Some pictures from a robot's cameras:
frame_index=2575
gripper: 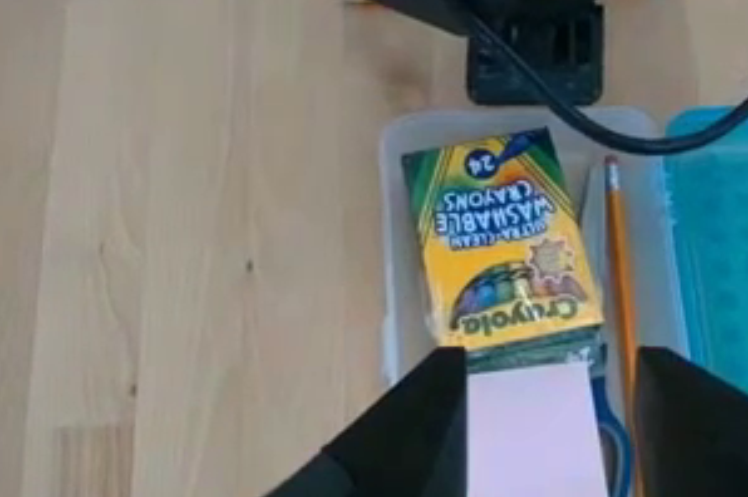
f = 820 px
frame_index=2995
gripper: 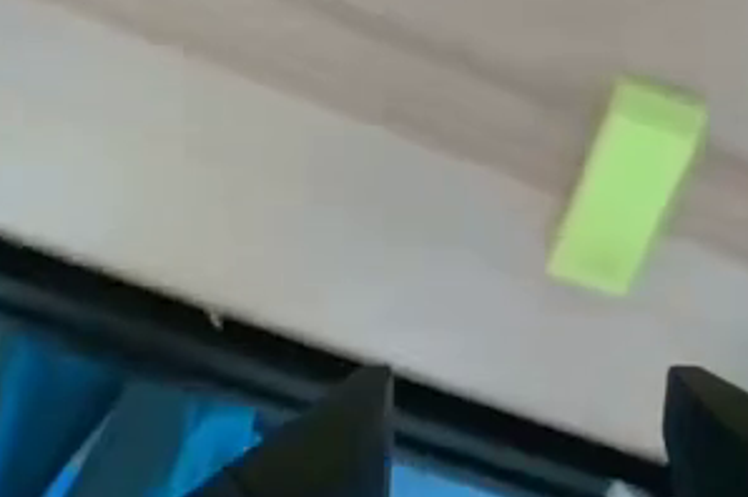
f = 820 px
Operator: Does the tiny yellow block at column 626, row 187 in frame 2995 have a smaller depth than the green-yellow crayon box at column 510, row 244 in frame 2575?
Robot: Yep.
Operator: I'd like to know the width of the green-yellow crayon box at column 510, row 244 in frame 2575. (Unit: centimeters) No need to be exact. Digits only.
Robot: 7
